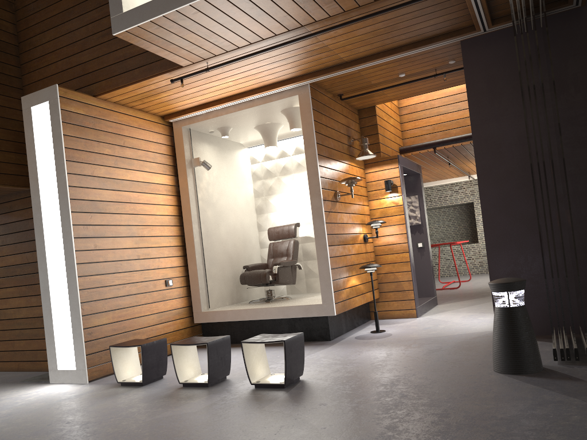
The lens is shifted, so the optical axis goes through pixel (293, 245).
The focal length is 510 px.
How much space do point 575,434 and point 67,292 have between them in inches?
183

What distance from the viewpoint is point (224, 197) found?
7.40 m

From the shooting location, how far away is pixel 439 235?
1550cm

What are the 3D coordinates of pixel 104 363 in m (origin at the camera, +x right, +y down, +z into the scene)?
(-2.01, 1.26, 5.39)

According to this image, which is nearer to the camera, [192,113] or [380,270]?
[192,113]

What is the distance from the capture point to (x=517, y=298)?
3.76 m

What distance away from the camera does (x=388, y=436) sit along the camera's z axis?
2.78m

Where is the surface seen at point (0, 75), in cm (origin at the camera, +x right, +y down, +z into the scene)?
(-344, -200, 595)

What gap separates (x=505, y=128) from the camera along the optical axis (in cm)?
507

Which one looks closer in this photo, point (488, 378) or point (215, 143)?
point (488, 378)

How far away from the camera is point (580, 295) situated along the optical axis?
379 cm

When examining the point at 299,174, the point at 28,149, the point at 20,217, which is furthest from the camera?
the point at 299,174

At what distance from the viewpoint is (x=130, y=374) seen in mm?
5010

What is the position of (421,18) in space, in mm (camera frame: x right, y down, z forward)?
(1160, -2063, 4617)

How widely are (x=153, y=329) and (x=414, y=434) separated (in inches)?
159

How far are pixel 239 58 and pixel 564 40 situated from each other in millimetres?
3096

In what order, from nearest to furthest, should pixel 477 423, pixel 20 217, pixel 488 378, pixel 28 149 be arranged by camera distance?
1. pixel 477 423
2. pixel 488 378
3. pixel 28 149
4. pixel 20 217

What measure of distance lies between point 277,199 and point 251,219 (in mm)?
517

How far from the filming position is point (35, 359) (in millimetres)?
6226

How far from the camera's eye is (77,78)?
577 centimetres

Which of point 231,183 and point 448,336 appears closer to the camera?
point 448,336

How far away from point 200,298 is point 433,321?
10.1 feet

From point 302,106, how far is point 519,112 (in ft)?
7.63
